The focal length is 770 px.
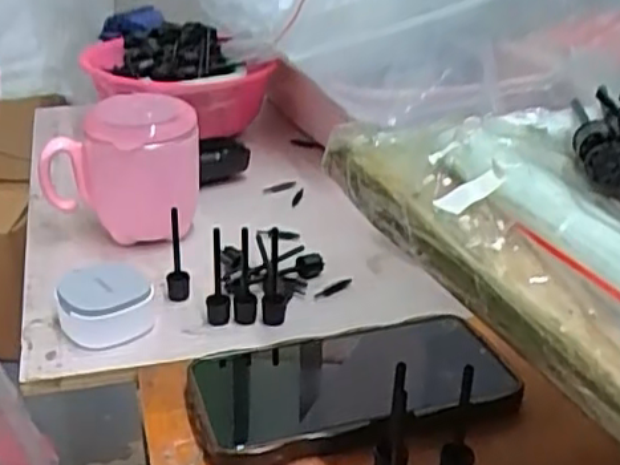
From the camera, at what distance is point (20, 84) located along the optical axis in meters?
1.613

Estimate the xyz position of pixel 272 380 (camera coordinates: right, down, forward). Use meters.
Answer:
(-0.024, 0.095, 0.497)

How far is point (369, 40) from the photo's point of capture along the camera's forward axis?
45.8 cm

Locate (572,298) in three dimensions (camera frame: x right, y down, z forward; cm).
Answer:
(7.7, 1.9, 22.9)

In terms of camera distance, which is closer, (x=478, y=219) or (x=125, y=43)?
(x=478, y=219)

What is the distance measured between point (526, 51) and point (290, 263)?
254 millimetres

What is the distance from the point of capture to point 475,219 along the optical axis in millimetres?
274

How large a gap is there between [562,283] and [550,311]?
0.014m

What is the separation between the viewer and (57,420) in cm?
133.7

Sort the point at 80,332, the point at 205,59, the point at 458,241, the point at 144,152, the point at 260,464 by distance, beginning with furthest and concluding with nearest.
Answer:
the point at 205,59 → the point at 144,152 → the point at 80,332 → the point at 260,464 → the point at 458,241

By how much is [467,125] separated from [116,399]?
3.660 feet

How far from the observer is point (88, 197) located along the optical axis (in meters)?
0.571

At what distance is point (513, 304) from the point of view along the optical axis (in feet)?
0.770

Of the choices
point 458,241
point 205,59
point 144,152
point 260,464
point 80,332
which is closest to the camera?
point 458,241

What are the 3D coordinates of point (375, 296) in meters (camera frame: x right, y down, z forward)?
(0.041, 0.041, 0.494)

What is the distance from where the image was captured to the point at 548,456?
1.225ft

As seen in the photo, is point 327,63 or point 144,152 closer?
point 327,63

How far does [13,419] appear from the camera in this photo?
0.961m

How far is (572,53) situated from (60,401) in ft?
3.453

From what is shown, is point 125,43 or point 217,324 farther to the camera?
point 125,43

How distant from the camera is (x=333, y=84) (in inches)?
19.95

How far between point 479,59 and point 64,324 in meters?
0.353

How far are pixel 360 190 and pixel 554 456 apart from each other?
16.1 cm
